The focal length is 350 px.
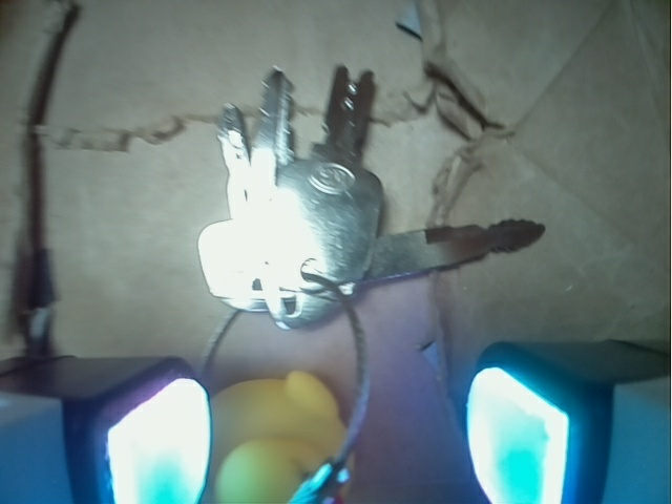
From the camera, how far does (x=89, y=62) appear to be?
0.09 meters

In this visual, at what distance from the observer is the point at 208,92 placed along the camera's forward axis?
84mm

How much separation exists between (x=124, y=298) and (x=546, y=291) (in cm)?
9.8

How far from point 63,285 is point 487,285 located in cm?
10.2

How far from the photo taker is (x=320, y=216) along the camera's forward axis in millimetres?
74

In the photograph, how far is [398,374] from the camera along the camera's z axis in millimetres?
77

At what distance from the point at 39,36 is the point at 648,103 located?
0.16 metres

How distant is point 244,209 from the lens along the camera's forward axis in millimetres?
79

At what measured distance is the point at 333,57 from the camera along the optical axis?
81mm

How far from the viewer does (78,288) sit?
8.4 cm

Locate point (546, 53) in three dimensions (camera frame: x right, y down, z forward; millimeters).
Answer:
(52, -47, 74)

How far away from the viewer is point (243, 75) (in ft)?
0.27

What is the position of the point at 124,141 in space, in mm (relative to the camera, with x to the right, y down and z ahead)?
(-49, -29, 85)

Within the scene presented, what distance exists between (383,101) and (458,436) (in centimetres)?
7.8

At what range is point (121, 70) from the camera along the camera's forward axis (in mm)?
87

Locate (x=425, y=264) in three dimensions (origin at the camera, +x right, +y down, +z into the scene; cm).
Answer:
(2.3, 0.1, 7.4)

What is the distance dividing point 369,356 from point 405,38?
7.5 cm
